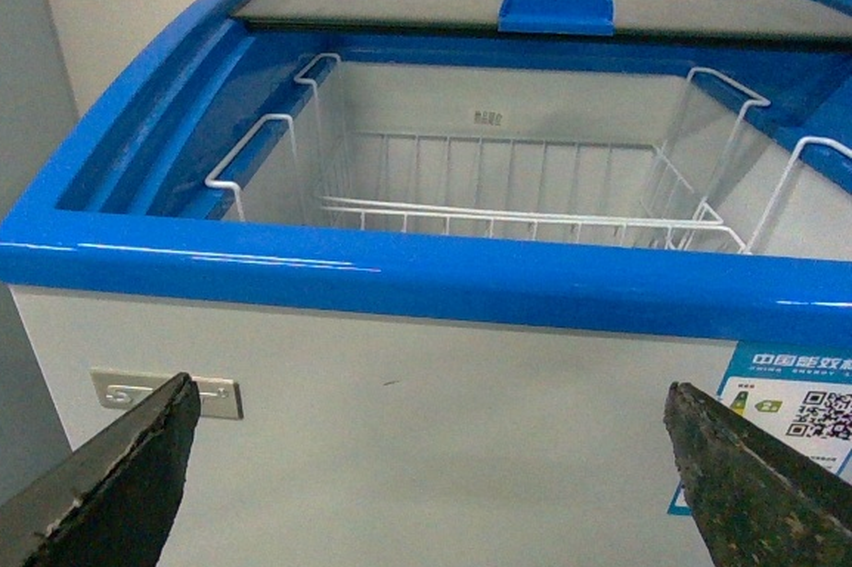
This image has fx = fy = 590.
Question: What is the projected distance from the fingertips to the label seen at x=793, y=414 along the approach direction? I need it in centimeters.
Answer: 10.3

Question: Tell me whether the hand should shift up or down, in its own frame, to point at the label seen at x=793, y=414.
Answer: down

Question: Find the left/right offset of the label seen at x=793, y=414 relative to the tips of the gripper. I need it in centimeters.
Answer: right by 16.3

